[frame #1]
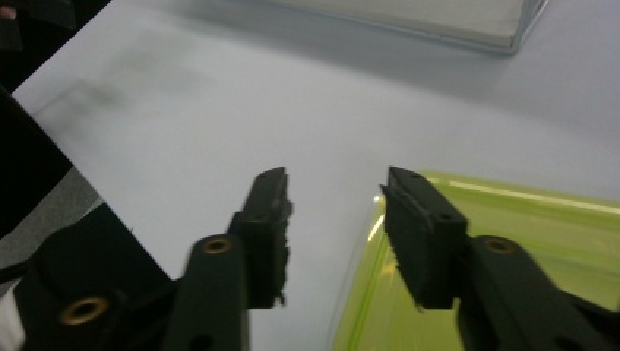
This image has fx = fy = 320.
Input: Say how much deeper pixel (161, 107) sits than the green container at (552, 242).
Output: Close to 17.2 cm.
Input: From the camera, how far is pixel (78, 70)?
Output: I'd estimate 44.4 cm.
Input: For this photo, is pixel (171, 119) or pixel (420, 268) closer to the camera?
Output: Closer: pixel (420, 268)
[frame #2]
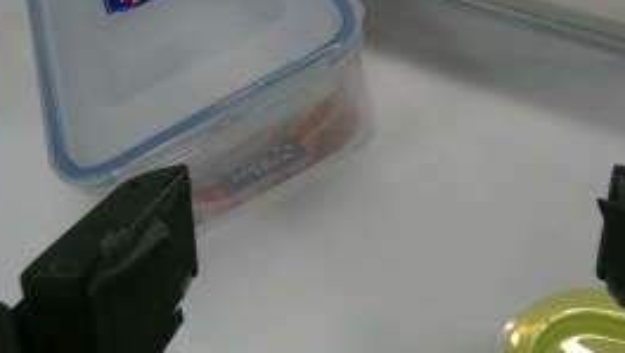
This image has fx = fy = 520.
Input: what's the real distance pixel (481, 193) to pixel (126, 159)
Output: That's roughly 13.7 cm.
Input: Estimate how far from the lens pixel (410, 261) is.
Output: The camera is 20.5 cm from pixel (410, 261).
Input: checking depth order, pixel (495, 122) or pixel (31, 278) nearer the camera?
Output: Pixel (31, 278) is nearer the lens.
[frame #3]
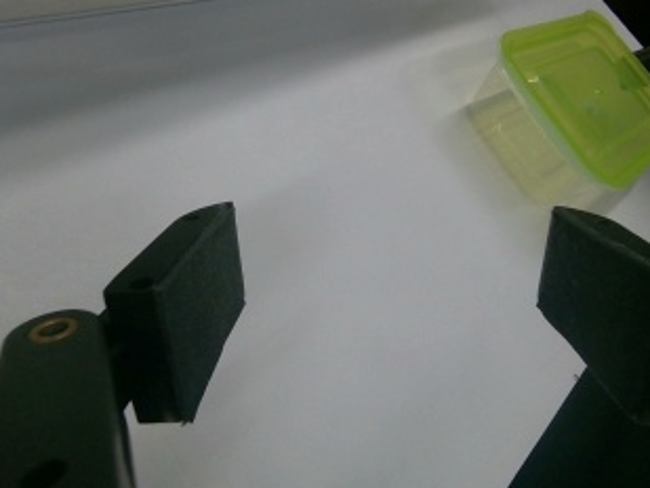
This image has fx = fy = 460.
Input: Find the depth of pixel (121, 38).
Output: The depth is 21.0 cm.
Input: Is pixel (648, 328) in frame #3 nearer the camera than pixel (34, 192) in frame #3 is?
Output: yes
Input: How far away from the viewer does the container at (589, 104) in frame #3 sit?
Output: Its depth is about 25.7 cm.
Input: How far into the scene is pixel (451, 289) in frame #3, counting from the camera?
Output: Its depth is about 22.3 cm.
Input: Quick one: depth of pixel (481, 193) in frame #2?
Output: It's roughly 21.0 cm from the lens.
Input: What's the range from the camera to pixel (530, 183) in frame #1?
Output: Looks like 18.7 cm.
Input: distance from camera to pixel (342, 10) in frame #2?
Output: 18.9 cm.
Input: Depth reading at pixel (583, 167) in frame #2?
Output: It's 20.2 cm away.
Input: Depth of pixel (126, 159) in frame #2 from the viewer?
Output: Maybe 18.0 cm.
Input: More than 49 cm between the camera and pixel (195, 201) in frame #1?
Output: no
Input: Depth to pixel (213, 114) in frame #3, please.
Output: It's 21.2 cm away.
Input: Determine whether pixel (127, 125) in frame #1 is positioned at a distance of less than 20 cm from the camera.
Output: no
